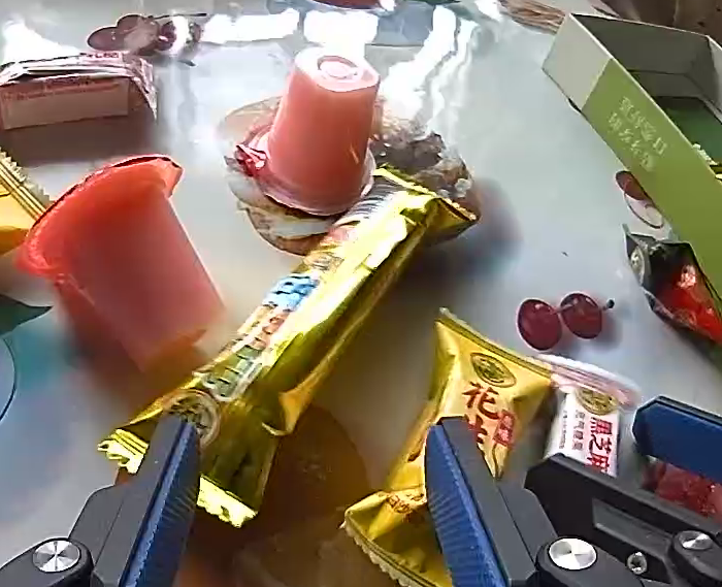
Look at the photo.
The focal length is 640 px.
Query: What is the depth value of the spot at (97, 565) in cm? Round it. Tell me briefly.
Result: Close to 7 cm.
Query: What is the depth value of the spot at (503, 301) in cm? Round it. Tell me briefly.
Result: Close to 20 cm.
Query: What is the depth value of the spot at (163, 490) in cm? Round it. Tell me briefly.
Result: Close to 9 cm.
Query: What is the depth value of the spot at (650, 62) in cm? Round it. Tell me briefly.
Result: Close to 35 cm.
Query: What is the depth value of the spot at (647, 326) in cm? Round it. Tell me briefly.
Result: Close to 22 cm.
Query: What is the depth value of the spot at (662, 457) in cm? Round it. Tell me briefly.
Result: Close to 18 cm.
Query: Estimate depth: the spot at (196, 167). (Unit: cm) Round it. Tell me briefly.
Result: Roughly 20 cm from the viewpoint.
